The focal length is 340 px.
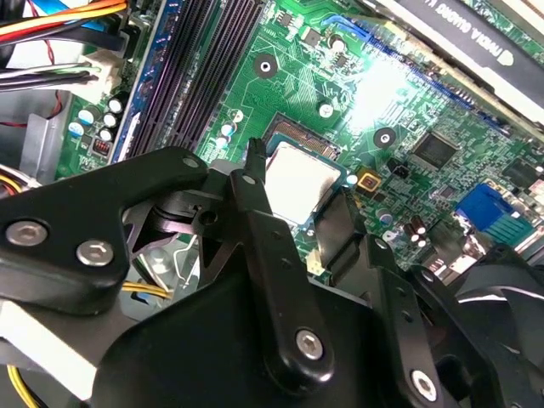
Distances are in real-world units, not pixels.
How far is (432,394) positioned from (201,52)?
16.0 centimetres

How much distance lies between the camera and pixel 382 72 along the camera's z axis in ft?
0.548

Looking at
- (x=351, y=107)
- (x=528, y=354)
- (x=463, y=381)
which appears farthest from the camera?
(x=351, y=107)

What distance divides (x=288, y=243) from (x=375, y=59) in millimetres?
121

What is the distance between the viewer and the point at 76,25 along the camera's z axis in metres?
0.120

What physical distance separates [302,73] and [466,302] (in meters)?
0.145

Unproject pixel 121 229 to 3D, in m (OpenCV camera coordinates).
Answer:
(-0.032, 0.006, 0.072)

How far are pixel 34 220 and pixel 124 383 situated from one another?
36mm

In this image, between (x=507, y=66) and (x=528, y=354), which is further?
(x=528, y=354)

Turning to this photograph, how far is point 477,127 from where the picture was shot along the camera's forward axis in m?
0.181

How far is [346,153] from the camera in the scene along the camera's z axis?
19.1 centimetres

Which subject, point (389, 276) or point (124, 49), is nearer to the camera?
point (389, 276)

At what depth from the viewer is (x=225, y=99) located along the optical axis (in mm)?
176

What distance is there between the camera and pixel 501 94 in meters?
0.102

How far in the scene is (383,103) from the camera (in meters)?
0.176

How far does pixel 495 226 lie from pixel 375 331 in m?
0.139

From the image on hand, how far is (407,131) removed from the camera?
0.183m

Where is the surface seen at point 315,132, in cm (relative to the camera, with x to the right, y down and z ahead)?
(2.4, -3.8, 18.4)

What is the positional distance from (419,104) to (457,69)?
3.12 inches

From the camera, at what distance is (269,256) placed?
3.11 inches

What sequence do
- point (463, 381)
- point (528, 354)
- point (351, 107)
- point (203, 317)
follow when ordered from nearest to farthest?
point (203, 317), point (463, 381), point (528, 354), point (351, 107)

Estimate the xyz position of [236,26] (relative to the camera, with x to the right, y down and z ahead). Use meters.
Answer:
(-0.016, -0.082, 0.156)
